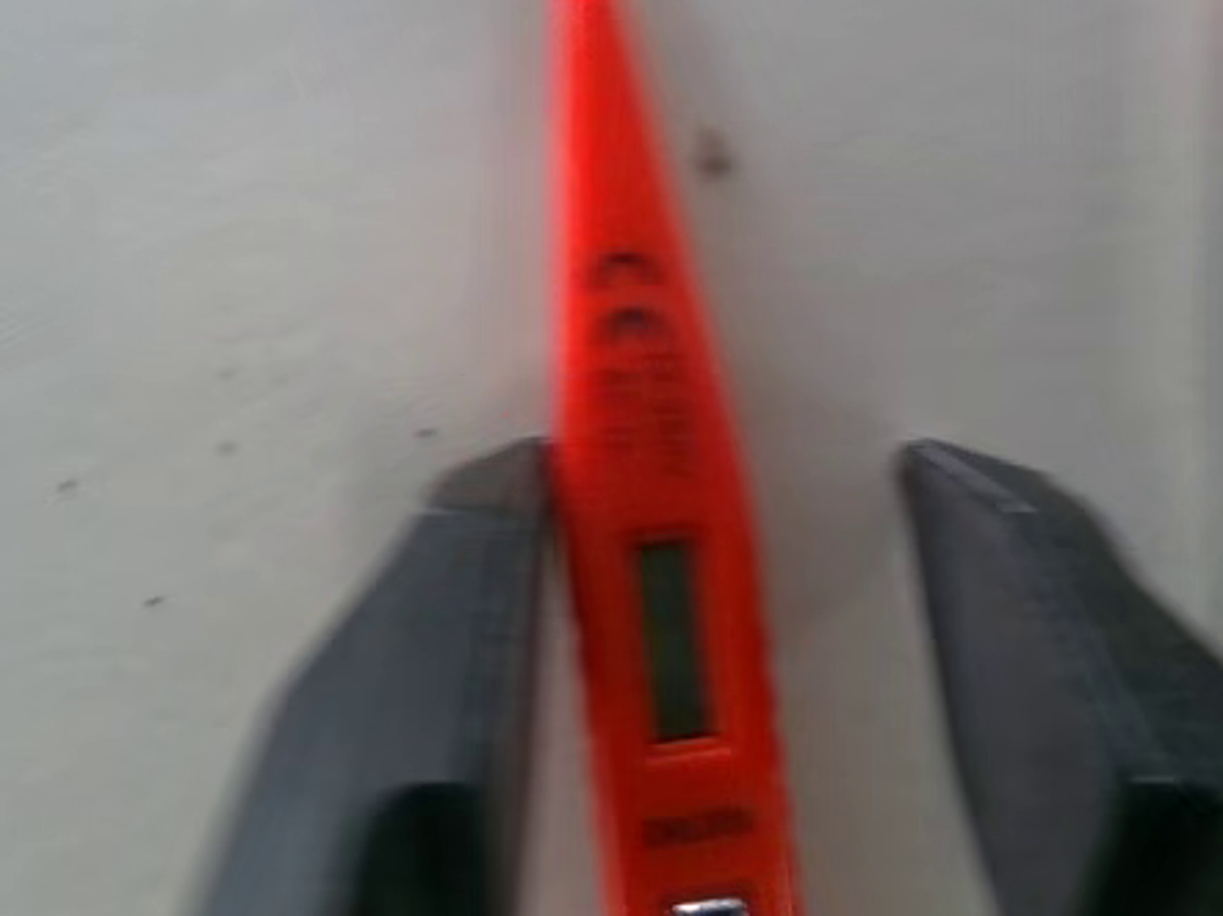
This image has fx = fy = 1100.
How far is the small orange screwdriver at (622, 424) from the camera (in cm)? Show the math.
Actual size: about 1.5 cm
Edges: (557, 433), (727, 412)
Apparent size = sqrt((727 - 557)^2 + (433 - 412)^2) = 171 px
Distance from the camera = focal length * actual size / apparent size = 1100 * 1.5 / 171 = 9.6 cm
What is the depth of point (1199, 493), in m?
0.109
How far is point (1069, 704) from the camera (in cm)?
6.9
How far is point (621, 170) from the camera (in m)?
0.096
